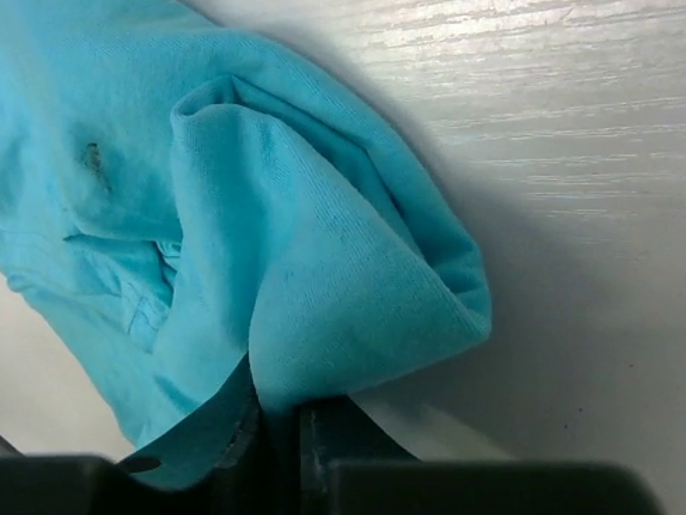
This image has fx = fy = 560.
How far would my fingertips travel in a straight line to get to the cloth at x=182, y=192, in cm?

The gap is 5.2 cm.

